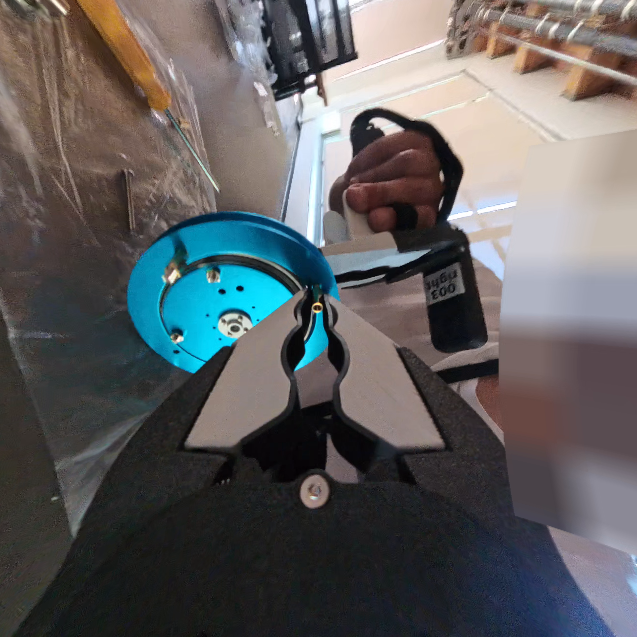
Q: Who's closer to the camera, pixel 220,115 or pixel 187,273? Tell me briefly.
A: Measured from the camera, the closer of pixel 220,115 and pixel 187,273 is pixel 187,273.
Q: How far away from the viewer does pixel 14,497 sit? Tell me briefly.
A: In this image, the depth of pixel 14,497 is roughly 100 millimetres.
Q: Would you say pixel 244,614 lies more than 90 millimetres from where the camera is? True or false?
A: False.
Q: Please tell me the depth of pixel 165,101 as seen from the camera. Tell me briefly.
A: The distance from the camera to pixel 165,101 is 196 millimetres.
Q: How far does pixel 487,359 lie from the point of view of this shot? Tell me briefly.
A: Pixel 487,359 lies at roughly 273 millimetres from the camera.
